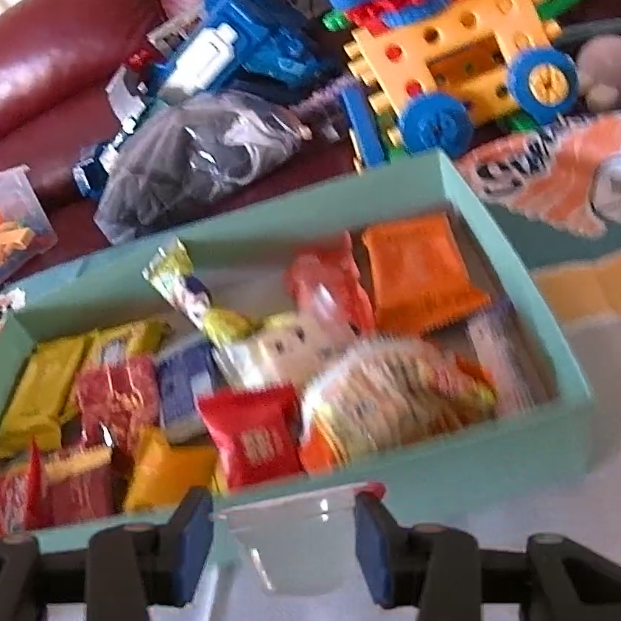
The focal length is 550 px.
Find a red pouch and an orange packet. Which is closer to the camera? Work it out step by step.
Red pouch: pixel (116, 398), depth ≈ 34.1 cm
Orange packet: pixel (423, 288), depth ≈ 30.7 cm
Comparison: 30.7 < 34.1
Closer: orange packet
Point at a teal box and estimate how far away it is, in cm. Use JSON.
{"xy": [484, 464], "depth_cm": 20.6}
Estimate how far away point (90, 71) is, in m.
0.942
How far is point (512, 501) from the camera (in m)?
0.227
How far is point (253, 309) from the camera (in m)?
0.392
